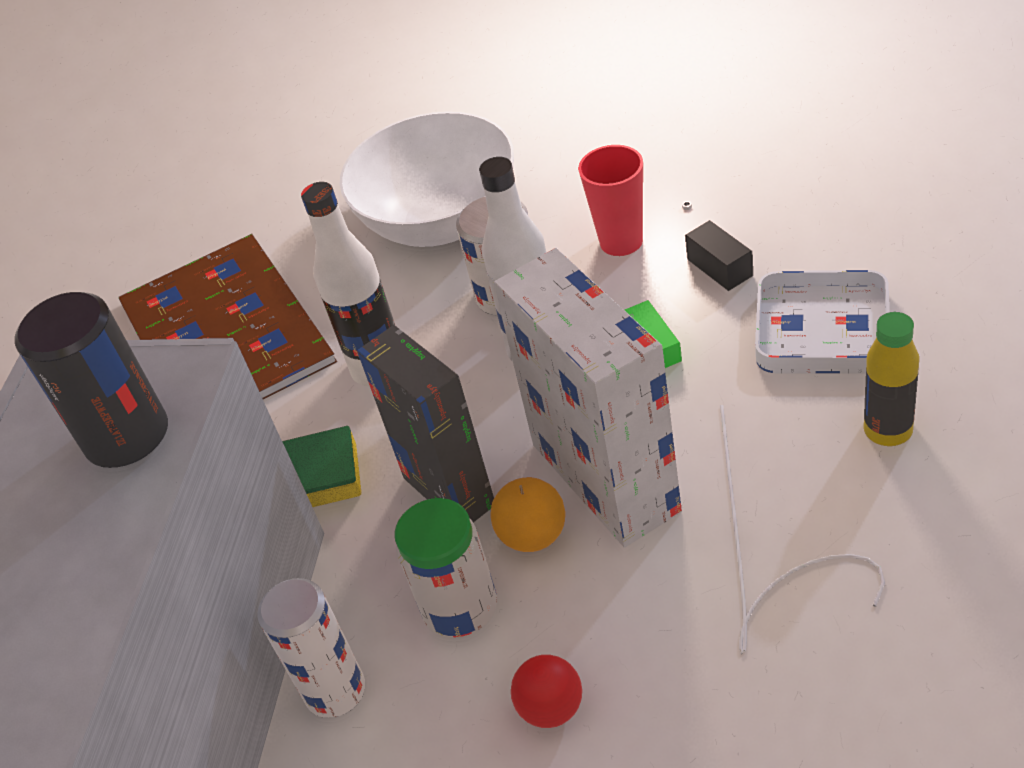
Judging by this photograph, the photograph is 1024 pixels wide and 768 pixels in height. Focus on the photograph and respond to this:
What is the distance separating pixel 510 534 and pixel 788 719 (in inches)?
10.87

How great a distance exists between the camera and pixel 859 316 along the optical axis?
4.175 ft

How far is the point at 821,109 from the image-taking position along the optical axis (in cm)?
150.8

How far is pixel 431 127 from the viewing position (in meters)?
1.510

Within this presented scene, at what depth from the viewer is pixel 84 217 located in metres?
1.609

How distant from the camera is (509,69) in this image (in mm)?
1673

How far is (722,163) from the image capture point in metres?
1.472

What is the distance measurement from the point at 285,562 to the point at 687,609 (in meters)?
0.345

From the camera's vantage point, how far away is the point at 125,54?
186.4 cm

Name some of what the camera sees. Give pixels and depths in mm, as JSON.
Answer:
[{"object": "box", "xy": [592, 394], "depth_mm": 999}, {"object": "bottle", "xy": [891, 381], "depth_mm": 1101}]

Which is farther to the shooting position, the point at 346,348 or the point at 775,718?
the point at 346,348

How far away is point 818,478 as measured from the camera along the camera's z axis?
1153 mm

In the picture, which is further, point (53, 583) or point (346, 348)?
point (346, 348)

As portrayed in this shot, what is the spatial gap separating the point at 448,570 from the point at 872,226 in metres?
0.626

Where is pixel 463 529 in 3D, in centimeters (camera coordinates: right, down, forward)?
(-3.9, 11.6, 103.3)

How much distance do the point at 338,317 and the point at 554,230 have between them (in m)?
0.304

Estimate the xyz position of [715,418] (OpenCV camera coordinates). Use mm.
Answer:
(192, 33, 1219)

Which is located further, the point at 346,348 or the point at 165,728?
the point at 346,348
